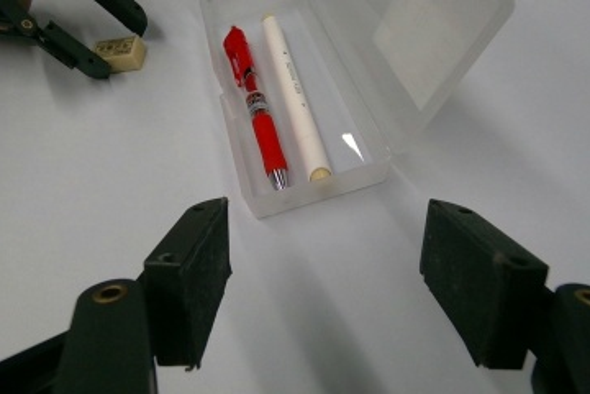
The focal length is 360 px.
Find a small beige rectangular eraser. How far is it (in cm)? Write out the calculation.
Location: (122, 51)
Endpoints: (101, 57), (145, 51)
Apparent span = √((145 − 101)² + (57 − 51)²) = 44 px
Physical span ≈ 2.9 cm
Depth = focal length × physical span ÷ apparent span = 360 × 2.9 ÷ 44 = 23.7 cm
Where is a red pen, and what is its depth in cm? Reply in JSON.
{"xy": [236, 50], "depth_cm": 22.9}
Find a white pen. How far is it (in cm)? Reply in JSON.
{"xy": [317, 166], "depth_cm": 17.2}
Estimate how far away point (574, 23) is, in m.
0.22
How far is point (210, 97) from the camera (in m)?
0.23
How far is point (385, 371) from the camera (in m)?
0.13
